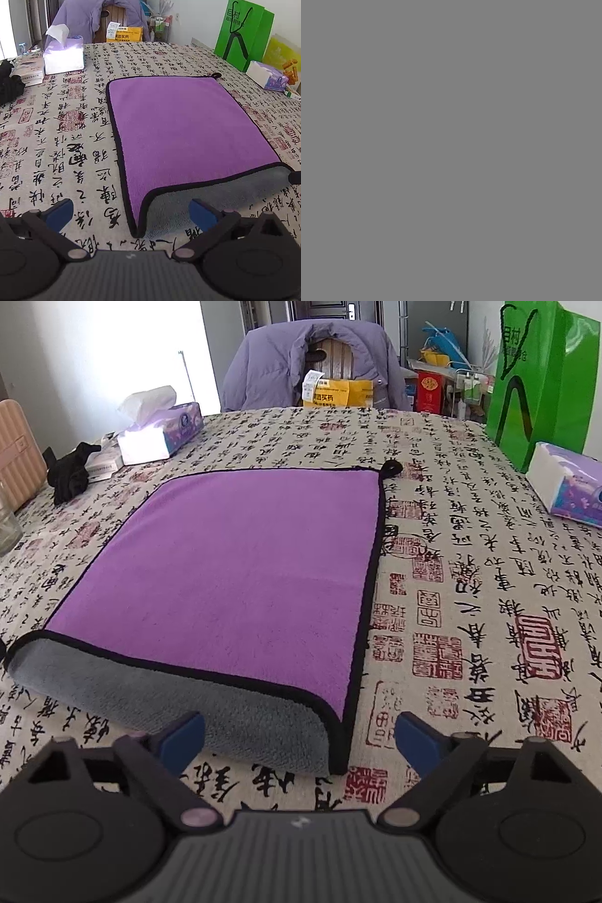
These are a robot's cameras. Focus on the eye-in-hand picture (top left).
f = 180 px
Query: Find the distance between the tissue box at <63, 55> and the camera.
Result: approx. 35.9 centimetres
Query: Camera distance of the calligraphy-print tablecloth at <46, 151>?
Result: approx. 23.4 centimetres
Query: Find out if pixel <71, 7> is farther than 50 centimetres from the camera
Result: yes
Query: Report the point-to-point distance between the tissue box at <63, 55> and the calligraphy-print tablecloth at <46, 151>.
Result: approx. 26.5 centimetres
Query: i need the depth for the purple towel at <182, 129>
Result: approx. 29.5 centimetres
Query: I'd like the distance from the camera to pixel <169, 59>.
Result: approx. 51.2 centimetres
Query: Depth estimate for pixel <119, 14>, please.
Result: approx. 81.1 centimetres
